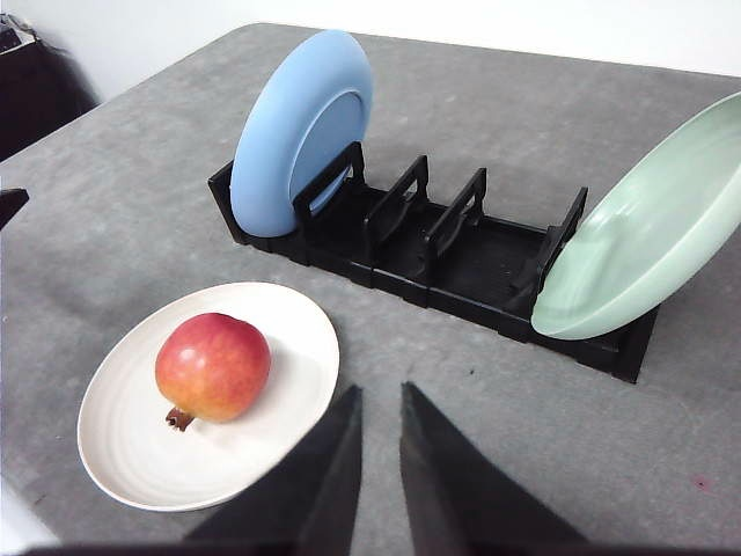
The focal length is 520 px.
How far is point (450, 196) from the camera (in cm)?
56.4
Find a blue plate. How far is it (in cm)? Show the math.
Pixel: (313, 109)
Endpoints: (235, 216), (361, 47)
Size in the image = √((361 − 235)² + (216 − 47)²) = 211 px
Real size ≈ 18.4 cm
Distance from the camera = focal length × real size / size in the image = 520 × 18.4 / 211 = 45.3 cm
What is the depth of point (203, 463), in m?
0.379
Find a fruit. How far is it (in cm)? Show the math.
Pixel: (212, 367)
Endpoints: (200, 316), (226, 419)
Size in the image = √((226 − 200)² + (419 − 316)²) = 106 px
Real size ≈ 7.7 cm
Distance from the camera = focal length × real size / size in the image = 520 × 7.7 / 106 = 37.8 cm
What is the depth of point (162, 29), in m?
1.248
